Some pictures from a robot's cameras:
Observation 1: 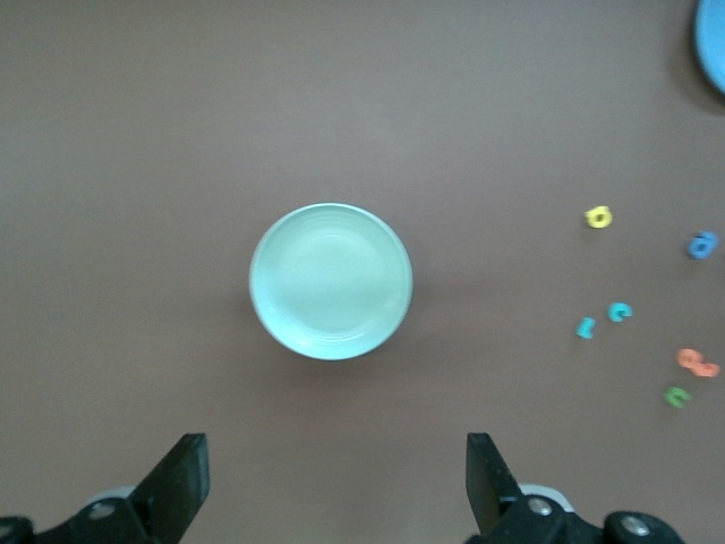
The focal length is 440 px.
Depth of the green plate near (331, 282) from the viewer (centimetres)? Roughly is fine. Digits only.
57
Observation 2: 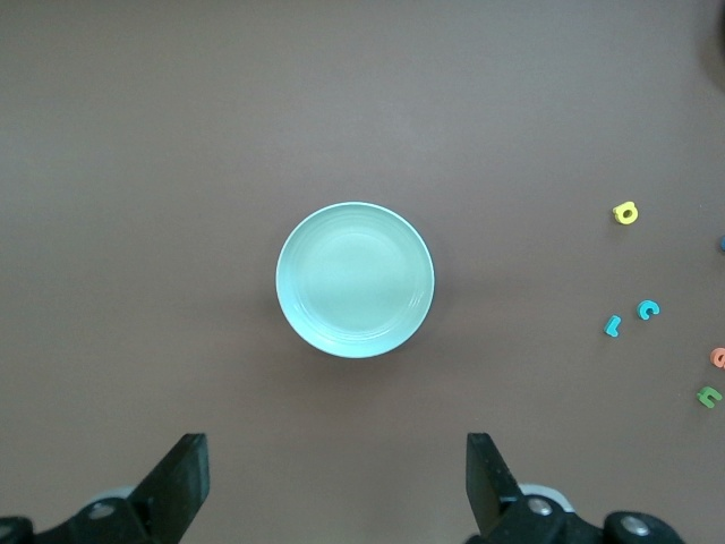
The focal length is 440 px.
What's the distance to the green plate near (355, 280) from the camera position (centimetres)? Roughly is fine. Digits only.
57
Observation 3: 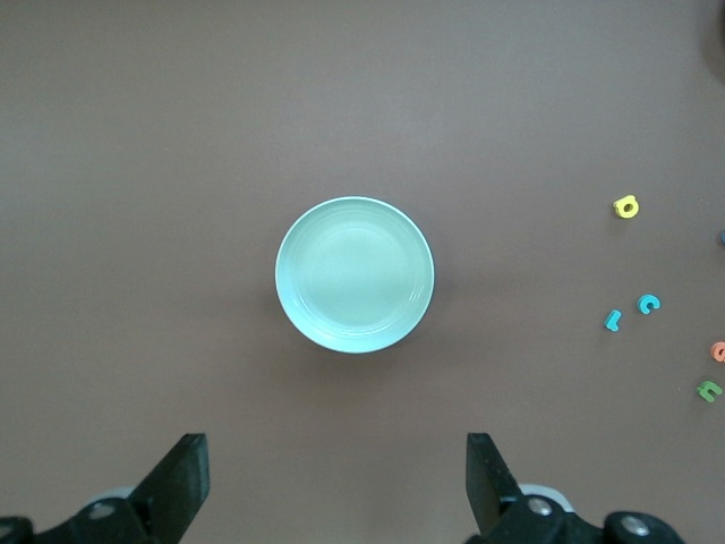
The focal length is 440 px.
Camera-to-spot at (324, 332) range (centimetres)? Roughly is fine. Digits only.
57
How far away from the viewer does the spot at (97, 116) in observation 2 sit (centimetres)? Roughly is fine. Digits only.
55
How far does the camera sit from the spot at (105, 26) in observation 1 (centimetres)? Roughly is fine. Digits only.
52
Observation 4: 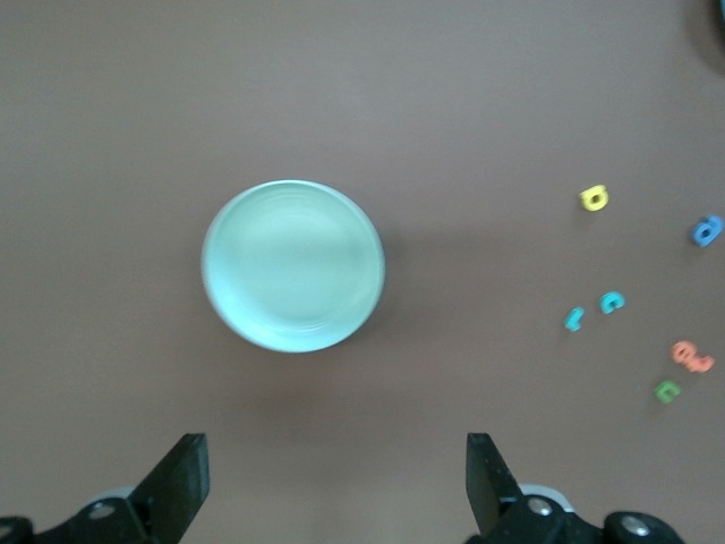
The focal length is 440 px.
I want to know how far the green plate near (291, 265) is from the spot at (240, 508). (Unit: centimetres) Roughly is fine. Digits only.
35
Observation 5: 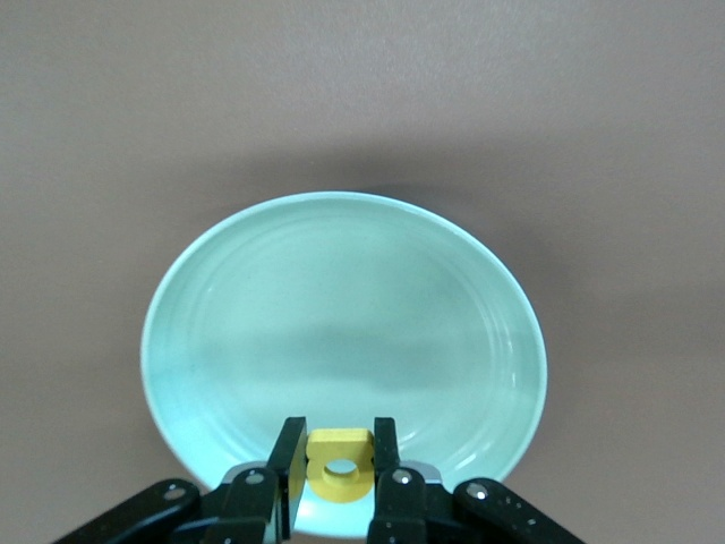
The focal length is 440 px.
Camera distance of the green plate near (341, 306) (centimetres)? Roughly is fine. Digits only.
22
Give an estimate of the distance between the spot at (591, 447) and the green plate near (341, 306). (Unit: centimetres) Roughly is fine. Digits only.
17
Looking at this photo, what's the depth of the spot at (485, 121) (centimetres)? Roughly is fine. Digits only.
19
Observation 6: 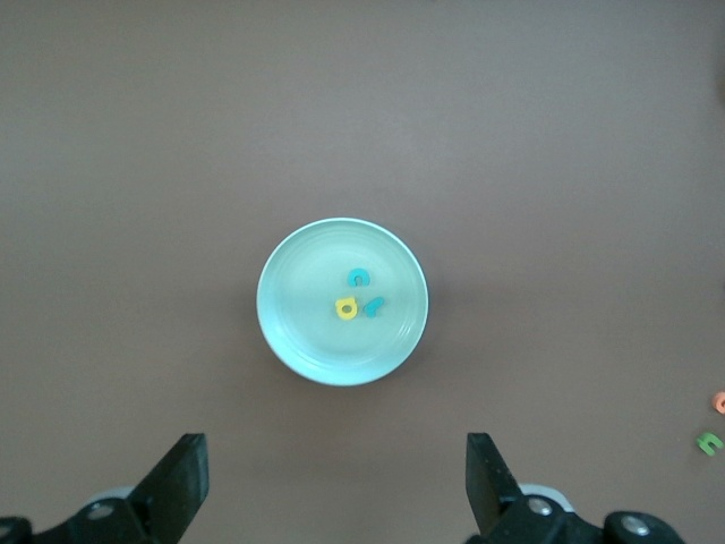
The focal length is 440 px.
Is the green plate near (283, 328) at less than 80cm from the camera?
yep
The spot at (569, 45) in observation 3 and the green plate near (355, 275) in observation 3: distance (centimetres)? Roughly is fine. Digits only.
38
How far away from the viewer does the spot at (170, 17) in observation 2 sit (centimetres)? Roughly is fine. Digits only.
53
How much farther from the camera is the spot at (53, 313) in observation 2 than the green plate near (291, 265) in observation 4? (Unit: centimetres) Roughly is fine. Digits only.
8
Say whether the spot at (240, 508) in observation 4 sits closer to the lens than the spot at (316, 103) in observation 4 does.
nope
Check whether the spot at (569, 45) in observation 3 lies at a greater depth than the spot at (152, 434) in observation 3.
nope
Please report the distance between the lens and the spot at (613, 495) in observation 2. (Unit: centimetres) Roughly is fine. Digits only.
61
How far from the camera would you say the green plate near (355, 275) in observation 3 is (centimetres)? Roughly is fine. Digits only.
57
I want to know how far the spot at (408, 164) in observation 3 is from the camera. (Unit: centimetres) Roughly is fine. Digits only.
55
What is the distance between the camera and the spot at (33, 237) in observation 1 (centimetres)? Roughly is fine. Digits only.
56
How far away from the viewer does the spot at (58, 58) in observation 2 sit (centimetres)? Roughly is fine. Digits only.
54
